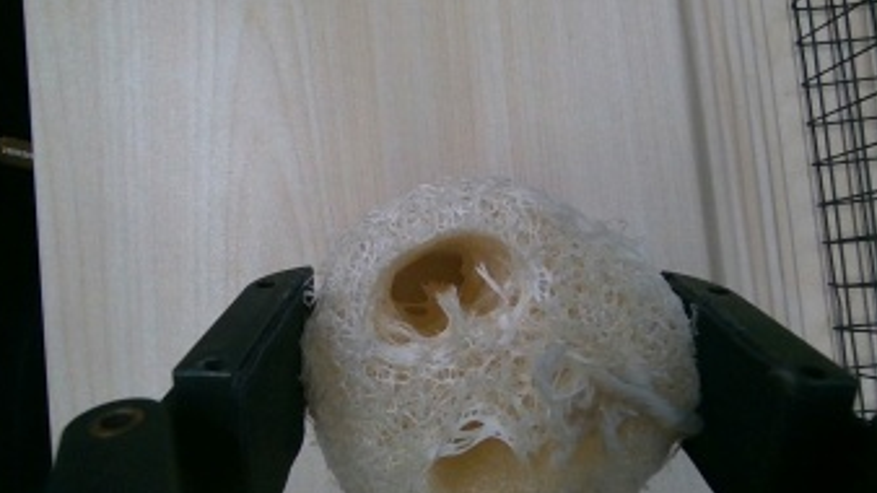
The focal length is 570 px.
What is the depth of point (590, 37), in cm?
18.3
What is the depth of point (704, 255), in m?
0.180
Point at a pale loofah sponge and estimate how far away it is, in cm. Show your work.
Location: (502, 382)
Edges: (333, 260), (644, 482)
Apparent size = sqrt((644 - 333)^2 + (482 - 260)^2) = 382 px
Actual size ≈ 5.6 cm
Distance = focal length * actual size / apparent size = 570 * 5.6 / 382 = 8.4 cm
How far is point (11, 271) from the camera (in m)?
0.272
